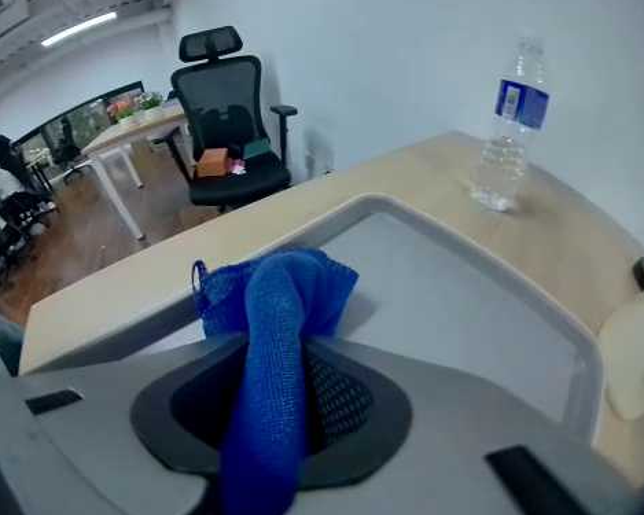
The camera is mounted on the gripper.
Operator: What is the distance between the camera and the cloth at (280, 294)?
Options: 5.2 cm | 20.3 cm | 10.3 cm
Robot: 10.3 cm
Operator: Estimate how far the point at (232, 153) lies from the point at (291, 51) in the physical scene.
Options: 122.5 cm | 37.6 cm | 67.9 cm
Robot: 67.9 cm
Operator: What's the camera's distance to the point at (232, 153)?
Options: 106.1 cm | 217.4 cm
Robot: 106.1 cm
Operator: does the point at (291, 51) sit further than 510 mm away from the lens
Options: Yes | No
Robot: Yes
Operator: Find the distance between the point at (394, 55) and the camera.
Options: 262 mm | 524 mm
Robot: 524 mm
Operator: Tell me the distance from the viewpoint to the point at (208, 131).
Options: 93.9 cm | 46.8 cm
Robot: 93.9 cm
